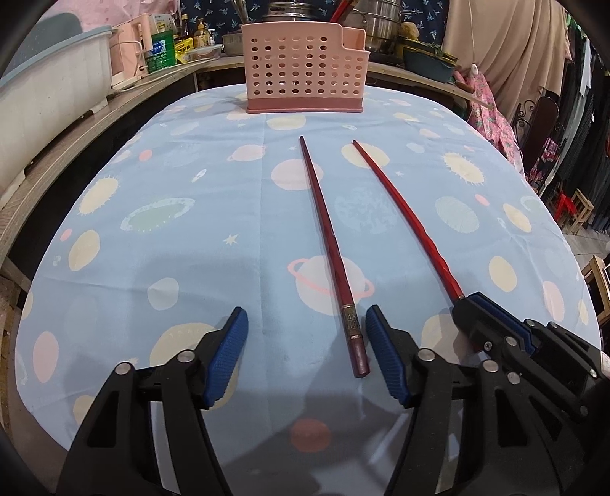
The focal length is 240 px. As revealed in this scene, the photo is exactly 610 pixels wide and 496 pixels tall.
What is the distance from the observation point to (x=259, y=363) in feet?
0.356

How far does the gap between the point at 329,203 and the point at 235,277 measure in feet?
0.297

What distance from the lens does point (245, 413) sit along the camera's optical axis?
0.091m

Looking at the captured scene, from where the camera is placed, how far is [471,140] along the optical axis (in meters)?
0.309

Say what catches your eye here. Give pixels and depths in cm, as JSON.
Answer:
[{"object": "bright chopstick", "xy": [408, 217], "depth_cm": 17.3}, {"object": "dark red chopstick", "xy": [330, 248], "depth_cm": 15.2}, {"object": "basket", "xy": [305, 68], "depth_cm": 26.0}]

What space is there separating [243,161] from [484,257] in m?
0.239

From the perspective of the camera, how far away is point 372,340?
0.108 m

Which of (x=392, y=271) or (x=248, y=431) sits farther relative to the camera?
(x=392, y=271)

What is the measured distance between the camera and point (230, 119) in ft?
0.950

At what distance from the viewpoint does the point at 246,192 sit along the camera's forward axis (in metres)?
0.188

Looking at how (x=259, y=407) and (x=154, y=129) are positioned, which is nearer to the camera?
(x=259, y=407)

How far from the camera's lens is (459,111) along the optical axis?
740 millimetres

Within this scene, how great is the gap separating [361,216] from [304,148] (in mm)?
108

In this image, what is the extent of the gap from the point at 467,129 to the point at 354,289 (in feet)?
1.487

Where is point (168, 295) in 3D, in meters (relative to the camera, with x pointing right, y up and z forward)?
(-0.087, -0.031, 0.128)

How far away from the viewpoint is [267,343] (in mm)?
115

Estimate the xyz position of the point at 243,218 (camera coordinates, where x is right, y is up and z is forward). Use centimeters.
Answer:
(-4.6, 2.1, 16.9)

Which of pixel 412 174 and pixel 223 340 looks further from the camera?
pixel 412 174
